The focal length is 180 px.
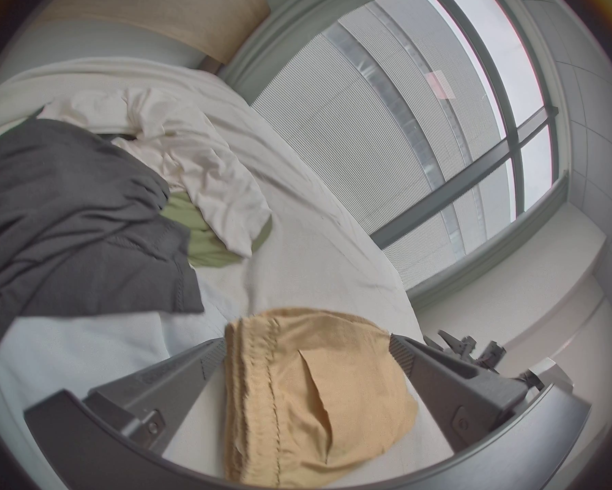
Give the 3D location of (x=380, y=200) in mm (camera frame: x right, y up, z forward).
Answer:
(574, 340, 1278)

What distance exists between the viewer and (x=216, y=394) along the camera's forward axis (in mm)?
110

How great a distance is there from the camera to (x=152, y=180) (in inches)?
5.29

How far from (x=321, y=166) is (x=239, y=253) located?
1076mm

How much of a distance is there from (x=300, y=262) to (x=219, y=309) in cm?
18.6

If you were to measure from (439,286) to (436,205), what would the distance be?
88.9 cm

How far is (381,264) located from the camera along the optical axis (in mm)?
980

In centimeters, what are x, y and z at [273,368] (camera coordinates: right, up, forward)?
(-3.0, -11.3, 14.0)

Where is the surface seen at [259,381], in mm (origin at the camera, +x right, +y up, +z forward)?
(-38, -113, 120)

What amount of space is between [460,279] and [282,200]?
199.8cm

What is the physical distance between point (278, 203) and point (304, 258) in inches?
5.39

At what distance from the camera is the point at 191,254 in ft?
0.52

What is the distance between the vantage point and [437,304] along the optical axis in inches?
63.83

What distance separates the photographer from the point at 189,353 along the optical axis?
60mm

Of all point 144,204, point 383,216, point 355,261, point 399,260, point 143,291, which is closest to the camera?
point 143,291

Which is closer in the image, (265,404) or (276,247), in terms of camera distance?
(265,404)

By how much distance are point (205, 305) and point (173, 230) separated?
77 mm

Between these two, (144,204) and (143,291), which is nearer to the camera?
(143,291)

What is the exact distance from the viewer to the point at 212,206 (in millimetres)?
196

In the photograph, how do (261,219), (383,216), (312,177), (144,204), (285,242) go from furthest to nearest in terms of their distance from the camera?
(383,216) → (312,177) → (285,242) → (261,219) → (144,204)

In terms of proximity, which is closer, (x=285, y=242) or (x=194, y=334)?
(x=194, y=334)

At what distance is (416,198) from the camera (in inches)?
49.70

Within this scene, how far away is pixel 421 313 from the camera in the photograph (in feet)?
5.55
